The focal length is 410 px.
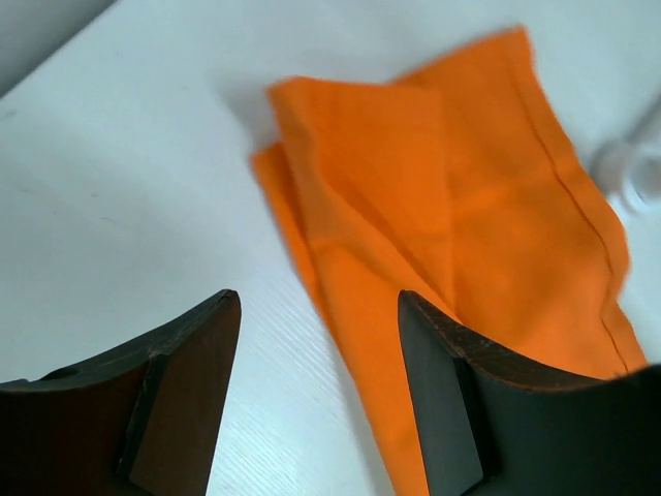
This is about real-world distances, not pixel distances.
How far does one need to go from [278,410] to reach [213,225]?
140mm

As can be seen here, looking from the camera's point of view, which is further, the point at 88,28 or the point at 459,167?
the point at 459,167

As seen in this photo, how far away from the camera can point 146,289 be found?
26.5 centimetres

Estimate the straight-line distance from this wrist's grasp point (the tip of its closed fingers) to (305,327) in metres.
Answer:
0.146

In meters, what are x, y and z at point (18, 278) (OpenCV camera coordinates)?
(-0.196, 0.015, 0.249)

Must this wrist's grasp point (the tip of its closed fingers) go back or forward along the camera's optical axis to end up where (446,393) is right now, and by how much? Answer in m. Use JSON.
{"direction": "back", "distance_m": 0.061}

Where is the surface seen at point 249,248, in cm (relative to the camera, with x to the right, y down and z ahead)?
(-5.8, -0.4, 27.7)

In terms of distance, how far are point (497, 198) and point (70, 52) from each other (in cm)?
30.3

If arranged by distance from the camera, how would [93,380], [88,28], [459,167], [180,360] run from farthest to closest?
[459,167]
[88,28]
[180,360]
[93,380]

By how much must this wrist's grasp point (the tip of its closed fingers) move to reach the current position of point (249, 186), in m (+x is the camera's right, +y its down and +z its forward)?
(-0.051, -0.062, 0.124)

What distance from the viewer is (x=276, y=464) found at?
0.296 m

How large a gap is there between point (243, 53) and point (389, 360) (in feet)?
0.772

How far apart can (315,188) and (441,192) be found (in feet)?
0.314

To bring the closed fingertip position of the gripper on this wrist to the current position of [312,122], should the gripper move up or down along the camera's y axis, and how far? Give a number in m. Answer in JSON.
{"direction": "up", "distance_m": 0.101}

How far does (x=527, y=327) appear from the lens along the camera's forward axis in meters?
0.306

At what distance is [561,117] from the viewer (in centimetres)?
31.9

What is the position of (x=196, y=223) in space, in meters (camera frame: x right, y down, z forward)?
(-0.091, -0.020, 0.268)

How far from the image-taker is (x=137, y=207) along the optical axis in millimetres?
259

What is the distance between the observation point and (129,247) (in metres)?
0.261

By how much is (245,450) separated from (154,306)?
122 mm

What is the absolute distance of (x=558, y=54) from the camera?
314 mm

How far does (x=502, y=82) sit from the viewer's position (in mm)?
300

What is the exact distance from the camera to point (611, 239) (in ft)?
1.020

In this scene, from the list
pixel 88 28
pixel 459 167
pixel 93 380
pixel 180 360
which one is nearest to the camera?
pixel 93 380

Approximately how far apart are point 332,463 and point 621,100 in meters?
0.373

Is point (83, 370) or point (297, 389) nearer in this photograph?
point (83, 370)

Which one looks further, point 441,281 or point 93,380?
point 441,281
